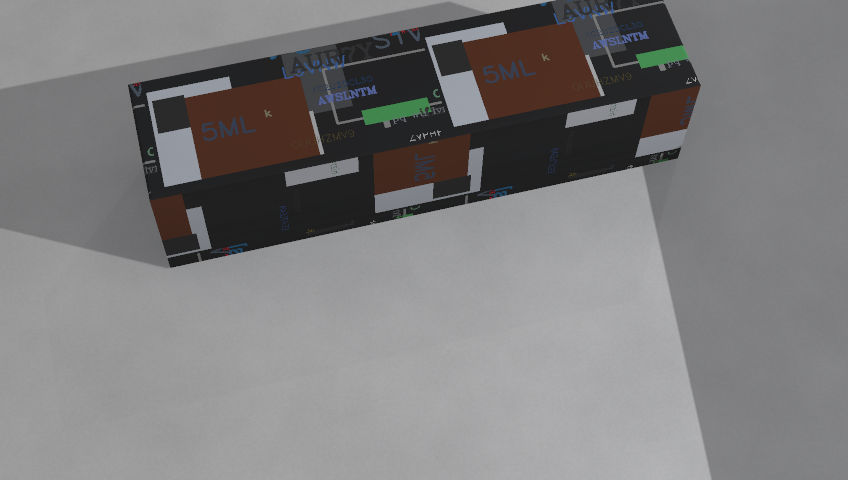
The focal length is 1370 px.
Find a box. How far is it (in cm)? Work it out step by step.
Location: (409, 123)
Edge pixels: (145, 176), (692, 67)
Size in the image = √((692 - 145)² + (176 - 67)²) = 558 px
Real size ≈ 17.4 cm
Depth = focal length × real size / size in the image = 1370 × 17.4 / 558 = 42.7 cm
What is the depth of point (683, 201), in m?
0.461
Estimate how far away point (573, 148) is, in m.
0.445
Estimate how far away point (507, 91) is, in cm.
42.9
